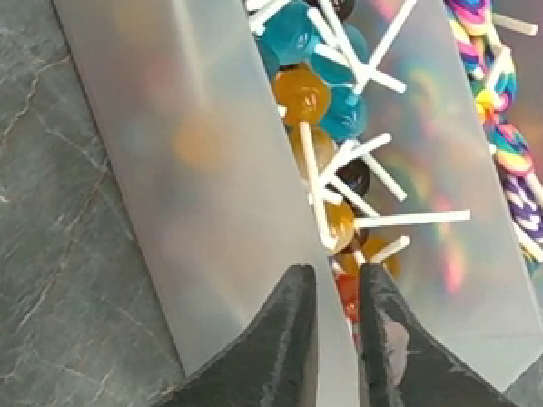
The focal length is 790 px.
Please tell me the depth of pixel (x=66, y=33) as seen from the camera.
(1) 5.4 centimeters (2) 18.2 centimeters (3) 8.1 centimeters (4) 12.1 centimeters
(2)
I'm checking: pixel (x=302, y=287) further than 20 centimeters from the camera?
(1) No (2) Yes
(1)
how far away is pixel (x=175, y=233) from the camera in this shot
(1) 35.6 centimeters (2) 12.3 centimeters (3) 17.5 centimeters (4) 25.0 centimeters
(3)
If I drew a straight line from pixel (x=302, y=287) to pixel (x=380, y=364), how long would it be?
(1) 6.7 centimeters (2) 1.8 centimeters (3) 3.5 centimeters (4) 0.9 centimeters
(3)
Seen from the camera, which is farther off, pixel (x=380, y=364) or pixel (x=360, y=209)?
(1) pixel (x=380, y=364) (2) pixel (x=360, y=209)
(2)
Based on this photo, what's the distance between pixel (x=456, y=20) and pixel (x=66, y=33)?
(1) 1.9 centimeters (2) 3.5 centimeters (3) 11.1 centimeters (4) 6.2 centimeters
(3)
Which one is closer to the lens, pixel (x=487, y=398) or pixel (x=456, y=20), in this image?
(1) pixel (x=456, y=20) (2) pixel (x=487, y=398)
(2)
